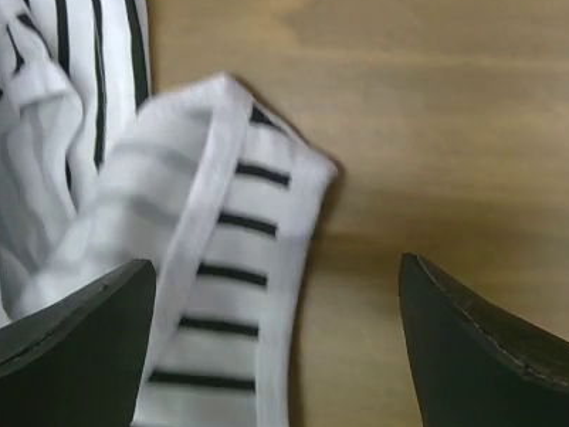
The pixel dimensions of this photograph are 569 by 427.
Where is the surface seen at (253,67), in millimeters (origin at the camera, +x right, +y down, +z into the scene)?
(-11, -50, 189)

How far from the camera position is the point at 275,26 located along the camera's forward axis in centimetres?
18.5

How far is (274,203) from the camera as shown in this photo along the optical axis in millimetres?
186

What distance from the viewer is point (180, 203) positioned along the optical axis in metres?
0.18

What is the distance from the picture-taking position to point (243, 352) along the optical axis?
0.19 m

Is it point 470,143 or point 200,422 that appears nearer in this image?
point 470,143

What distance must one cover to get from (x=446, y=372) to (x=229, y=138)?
4.22 inches

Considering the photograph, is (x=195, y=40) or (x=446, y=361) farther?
(x=195, y=40)

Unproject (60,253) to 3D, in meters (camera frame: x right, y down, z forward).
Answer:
(-0.079, 0.014, 0.200)

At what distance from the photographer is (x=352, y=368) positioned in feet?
0.63

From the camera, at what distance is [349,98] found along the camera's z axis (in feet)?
0.59

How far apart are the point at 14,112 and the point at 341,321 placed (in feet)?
0.49

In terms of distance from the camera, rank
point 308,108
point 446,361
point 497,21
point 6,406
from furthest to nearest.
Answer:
point 308,108
point 497,21
point 446,361
point 6,406

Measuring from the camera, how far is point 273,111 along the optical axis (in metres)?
0.19

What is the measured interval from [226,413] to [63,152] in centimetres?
11.4

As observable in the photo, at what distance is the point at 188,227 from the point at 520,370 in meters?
0.13

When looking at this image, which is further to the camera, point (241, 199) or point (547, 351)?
point (241, 199)

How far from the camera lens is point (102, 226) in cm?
17.9

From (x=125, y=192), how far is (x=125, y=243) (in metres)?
0.02

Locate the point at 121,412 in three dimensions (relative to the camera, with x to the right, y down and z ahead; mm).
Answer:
(-35, 42, 121)

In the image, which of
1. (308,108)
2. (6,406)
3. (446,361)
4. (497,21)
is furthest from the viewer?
(308,108)

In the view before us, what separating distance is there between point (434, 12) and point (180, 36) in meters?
0.09

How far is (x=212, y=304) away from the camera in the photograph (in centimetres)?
18.8
